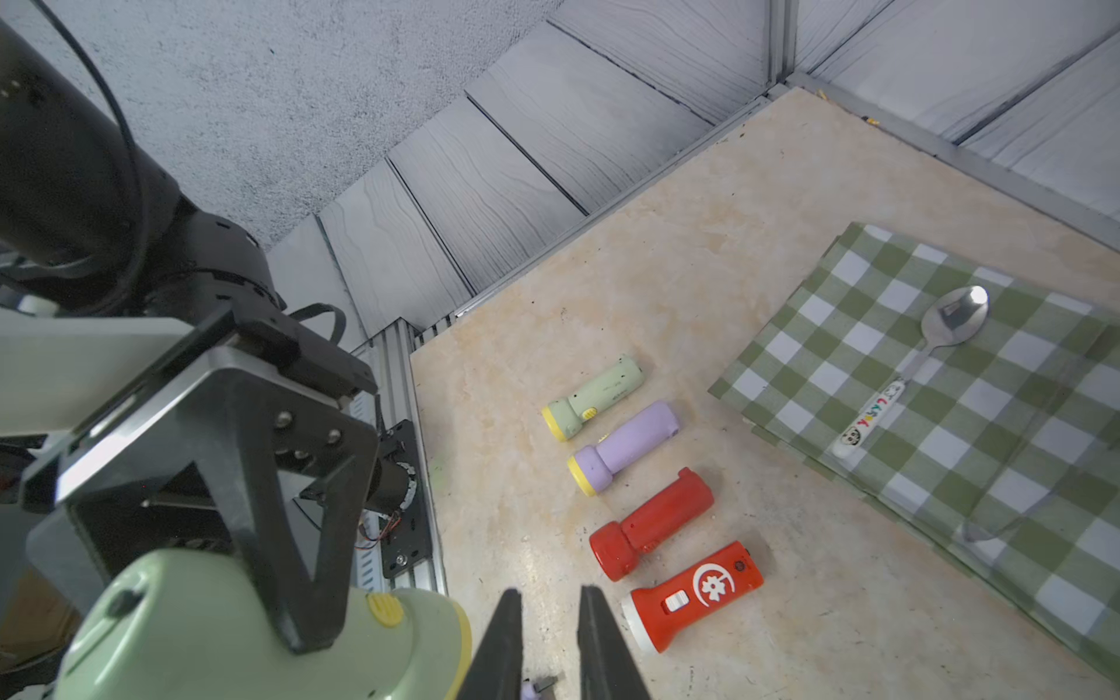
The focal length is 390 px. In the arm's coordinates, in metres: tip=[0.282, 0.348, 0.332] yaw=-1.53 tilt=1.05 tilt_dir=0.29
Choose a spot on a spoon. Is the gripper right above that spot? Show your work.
Spoon: at (954, 317)
Where the gripper would land: (694, 616)
Error right in the image ≈ 0.248 m
Error up in the image ≈ 0.205 m
Image right, in the arm's axes = (cos(yaw), sin(yaw)) = (cos(-1.53), sin(-1.53)) = (0.041, -0.999)
Image up, in the arm's axes = (-sin(yaw), cos(yaw)) = (0.999, 0.041)
Move = error right × image right + error up × image up = 0.248 × (0.041, -0.999) + 0.205 × (0.999, 0.041) = (0.215, -0.239) m
Target = tip + move = (0.282, 0.348) + (0.215, -0.239) = (0.497, 0.109) m
Distance to move = √(0.215² + (-0.239)²) = 0.321 m
Lined up (within 0.02 m)? 0.321 ≥ 0.02, so no
